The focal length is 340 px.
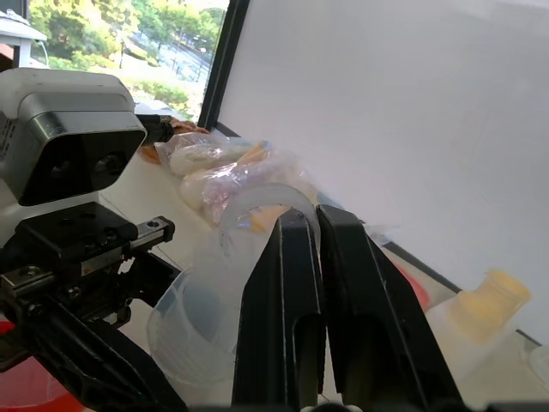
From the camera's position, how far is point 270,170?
0.60 m

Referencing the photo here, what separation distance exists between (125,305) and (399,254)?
60.0cm

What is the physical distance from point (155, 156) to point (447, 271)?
0.56 metres

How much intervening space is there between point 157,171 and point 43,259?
46.7 cm

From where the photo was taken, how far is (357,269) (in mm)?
65

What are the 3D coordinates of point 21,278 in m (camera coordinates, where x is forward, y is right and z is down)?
(0.125, -0.093, 0.027)

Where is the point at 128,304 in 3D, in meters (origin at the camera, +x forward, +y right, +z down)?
(0.167, -0.070, 0.049)

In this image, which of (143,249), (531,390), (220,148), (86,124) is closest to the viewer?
(86,124)

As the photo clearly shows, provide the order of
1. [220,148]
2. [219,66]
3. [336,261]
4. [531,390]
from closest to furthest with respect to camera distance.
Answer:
1. [336,261]
2. [531,390]
3. [220,148]
4. [219,66]

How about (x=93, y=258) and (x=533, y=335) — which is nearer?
(x=93, y=258)

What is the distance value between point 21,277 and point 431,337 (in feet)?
0.46

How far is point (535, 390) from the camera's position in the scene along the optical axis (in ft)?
1.40

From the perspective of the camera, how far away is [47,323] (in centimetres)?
12.7

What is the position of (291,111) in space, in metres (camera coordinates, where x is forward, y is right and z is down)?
(0.775, 0.051, -0.217)

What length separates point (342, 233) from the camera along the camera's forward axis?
0.244ft

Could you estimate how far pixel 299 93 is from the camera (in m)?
0.76

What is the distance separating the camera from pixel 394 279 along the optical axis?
67mm

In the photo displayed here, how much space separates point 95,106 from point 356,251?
3.94 inches

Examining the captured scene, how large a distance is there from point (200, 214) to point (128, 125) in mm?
391

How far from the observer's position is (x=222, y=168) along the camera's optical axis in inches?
21.70

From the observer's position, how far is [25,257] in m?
0.13

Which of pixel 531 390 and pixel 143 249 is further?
pixel 531 390

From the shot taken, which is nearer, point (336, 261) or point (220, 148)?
point (336, 261)
